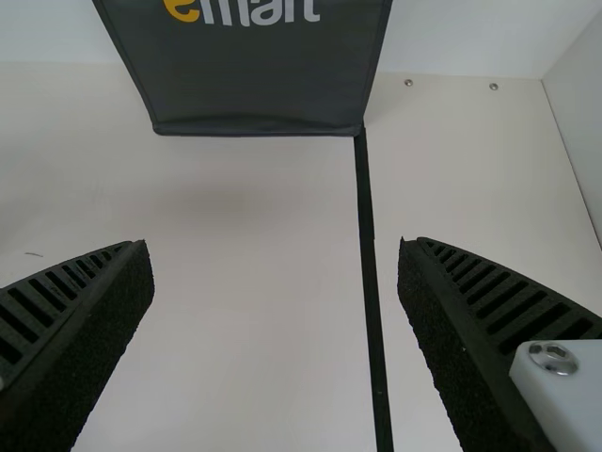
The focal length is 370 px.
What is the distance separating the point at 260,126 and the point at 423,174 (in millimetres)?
238

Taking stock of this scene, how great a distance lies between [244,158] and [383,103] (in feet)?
0.766

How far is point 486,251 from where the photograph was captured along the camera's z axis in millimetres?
471

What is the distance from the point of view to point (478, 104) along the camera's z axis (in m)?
0.577

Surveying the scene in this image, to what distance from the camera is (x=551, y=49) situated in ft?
1.815

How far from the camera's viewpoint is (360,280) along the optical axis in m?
0.449

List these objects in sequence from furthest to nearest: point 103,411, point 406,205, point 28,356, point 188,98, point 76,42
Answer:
1. point 76,42
2. point 406,205
3. point 188,98
4. point 103,411
5. point 28,356

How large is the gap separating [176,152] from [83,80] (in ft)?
0.679

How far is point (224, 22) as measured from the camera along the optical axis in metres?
0.357

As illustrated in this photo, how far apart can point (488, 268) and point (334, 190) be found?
411 mm

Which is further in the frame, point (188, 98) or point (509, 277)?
point (188, 98)

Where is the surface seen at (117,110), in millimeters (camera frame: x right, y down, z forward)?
(-272, -169, 541)

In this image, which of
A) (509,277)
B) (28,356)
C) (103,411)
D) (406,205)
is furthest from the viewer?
(406,205)

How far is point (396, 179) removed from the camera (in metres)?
0.511

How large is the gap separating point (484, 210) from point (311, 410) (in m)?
0.338

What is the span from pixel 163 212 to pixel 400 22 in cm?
41.8

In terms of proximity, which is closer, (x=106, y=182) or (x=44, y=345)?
(x=44, y=345)

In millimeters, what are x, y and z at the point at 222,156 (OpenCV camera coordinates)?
(-110, -96, 514)

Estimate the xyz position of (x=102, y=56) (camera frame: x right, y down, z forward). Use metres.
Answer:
(-0.310, -0.261, 0.567)

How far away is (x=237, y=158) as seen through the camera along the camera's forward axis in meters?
0.514

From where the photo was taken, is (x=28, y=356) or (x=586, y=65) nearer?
(x=28, y=356)

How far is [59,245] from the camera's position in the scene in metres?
0.450

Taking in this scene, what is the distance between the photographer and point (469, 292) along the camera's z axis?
8.6cm
